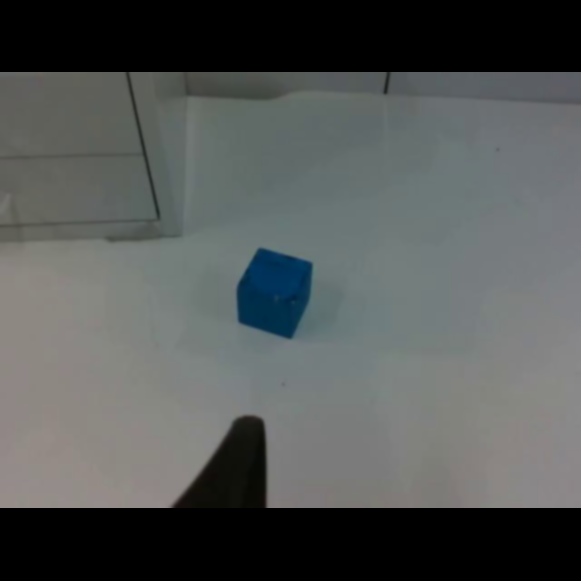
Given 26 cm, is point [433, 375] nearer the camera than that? No
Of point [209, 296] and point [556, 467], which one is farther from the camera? point [209, 296]
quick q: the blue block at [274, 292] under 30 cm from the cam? No
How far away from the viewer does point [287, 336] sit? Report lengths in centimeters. 47.5 cm, roughly.
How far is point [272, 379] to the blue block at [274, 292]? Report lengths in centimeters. Around 7.0 cm, point to point.
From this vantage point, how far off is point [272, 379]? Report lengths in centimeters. Looks like 44.9 cm.
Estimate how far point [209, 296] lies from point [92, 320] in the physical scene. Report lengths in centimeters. ~10.3 cm
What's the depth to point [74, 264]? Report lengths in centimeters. Maybe 52.6 cm.
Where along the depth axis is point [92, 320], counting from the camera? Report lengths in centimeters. I'd say 48.3 cm.
